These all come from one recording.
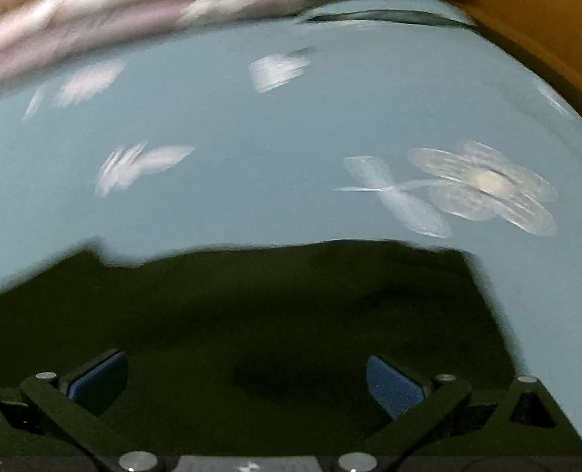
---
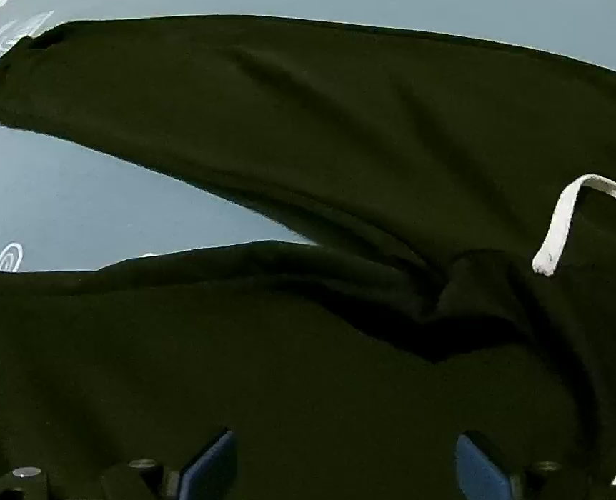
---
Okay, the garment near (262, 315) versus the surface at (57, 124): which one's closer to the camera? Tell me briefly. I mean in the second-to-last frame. The garment near (262, 315), it seems.
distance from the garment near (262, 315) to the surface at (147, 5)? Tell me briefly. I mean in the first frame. Roughly 0.892 m in a straight line.
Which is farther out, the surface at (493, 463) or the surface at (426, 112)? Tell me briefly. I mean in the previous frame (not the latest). The surface at (426, 112) is deeper.
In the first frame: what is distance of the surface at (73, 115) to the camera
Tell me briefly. Roughly 0.530 m.
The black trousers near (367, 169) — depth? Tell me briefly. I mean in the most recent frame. 0.328 m, roughly.
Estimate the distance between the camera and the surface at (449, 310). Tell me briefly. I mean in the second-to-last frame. Looks like 0.211 m.
